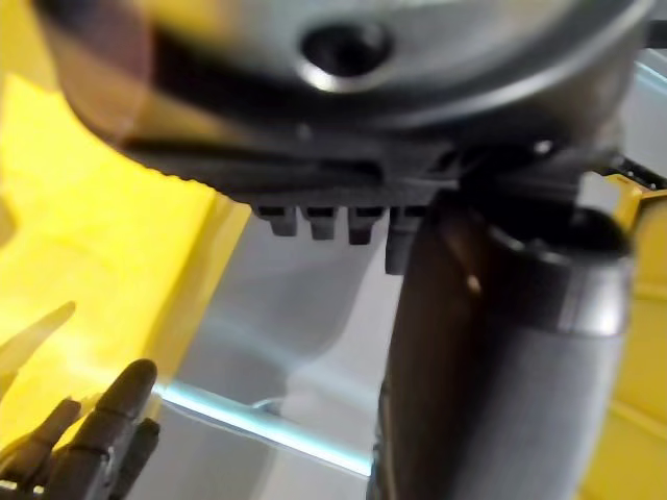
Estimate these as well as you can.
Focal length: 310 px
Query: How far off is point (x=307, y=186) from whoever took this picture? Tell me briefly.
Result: 2.6 in, roughly.
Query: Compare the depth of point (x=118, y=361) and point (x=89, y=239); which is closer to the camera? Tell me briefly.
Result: Looks like point (x=89, y=239).
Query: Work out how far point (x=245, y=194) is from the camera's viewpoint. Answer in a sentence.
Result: That's 2.7 in.
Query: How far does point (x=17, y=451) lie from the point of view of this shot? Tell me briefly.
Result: Around 7.1 in.
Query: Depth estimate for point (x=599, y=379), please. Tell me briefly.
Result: Around 1.6 in.
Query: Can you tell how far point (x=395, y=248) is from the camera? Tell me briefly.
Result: About 4.4 in from the camera.
